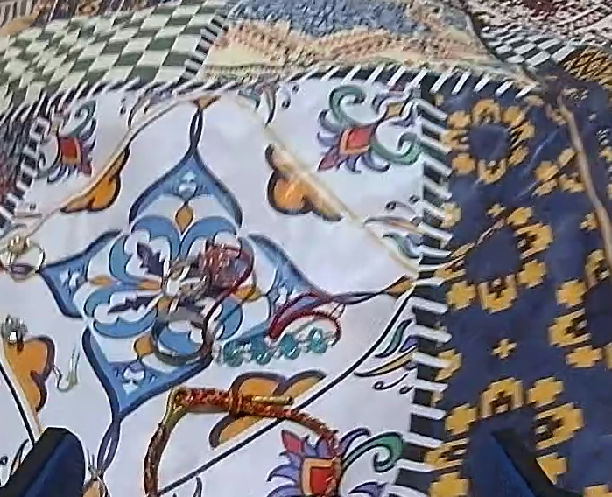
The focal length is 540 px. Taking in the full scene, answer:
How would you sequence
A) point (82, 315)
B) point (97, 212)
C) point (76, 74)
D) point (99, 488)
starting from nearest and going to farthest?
point (99, 488), point (82, 315), point (97, 212), point (76, 74)

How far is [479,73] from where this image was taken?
23.7cm

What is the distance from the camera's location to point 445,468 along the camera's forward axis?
123 millimetres

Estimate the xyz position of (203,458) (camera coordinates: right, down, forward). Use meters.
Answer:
(-0.032, 0.065, 0.158)

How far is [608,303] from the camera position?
0.134m

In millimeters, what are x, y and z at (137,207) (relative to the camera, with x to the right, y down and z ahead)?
(-72, -18, 224)

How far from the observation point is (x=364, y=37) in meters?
0.284

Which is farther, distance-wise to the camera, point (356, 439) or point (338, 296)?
point (338, 296)

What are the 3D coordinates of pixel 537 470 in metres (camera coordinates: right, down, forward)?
(0.044, 0.040, 0.088)

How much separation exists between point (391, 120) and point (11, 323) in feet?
0.590

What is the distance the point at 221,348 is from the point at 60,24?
30.3 cm

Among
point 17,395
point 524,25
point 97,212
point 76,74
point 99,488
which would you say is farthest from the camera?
point 524,25

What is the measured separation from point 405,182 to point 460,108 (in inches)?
1.89

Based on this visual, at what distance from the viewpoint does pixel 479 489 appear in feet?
0.335

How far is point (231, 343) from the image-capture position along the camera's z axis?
188 mm

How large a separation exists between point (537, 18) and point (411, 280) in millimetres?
391

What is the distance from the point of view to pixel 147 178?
0.226m

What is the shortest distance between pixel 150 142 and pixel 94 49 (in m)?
0.105

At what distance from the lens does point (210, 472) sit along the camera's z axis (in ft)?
0.507

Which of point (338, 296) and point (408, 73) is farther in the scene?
point (408, 73)

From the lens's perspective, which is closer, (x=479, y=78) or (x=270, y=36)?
(x=479, y=78)

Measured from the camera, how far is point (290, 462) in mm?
157

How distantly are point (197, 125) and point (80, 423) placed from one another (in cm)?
13.3
